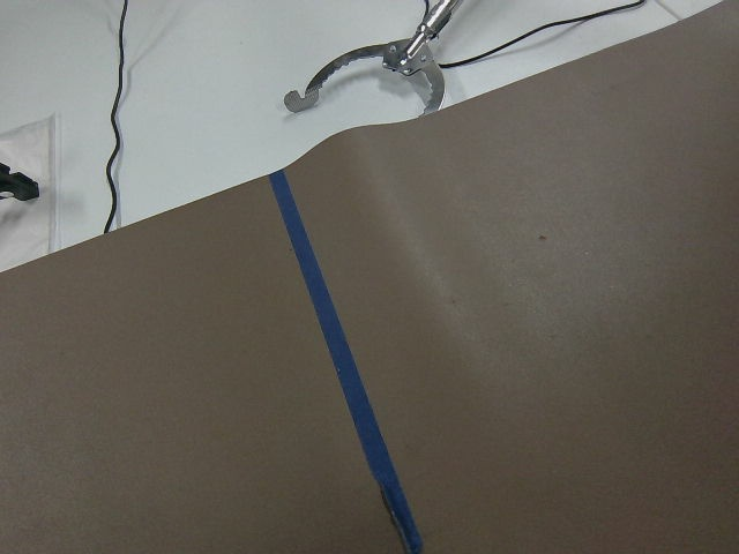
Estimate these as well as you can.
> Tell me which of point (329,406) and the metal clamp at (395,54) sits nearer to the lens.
Point (329,406) is in front.
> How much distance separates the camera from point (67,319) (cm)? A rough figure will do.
The camera is 31cm from point (67,319).
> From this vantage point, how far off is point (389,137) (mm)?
It's roughly 340mm from the lens.
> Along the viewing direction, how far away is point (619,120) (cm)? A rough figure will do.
The camera is 32cm from point (619,120).
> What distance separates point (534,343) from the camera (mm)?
The depth is 256mm.
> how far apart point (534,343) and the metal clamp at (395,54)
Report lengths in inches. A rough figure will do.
The distance is about 14in.
